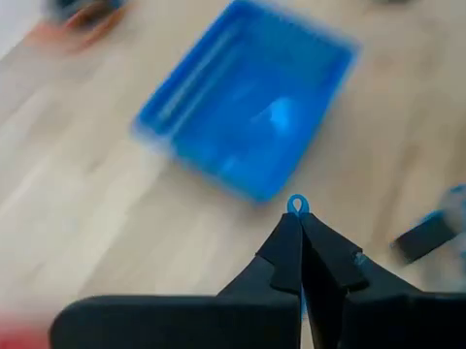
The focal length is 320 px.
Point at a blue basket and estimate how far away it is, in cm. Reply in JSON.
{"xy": [239, 103], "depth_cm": 29.6}
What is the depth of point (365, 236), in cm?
26.8
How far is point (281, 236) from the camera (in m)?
0.085
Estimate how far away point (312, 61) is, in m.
0.285
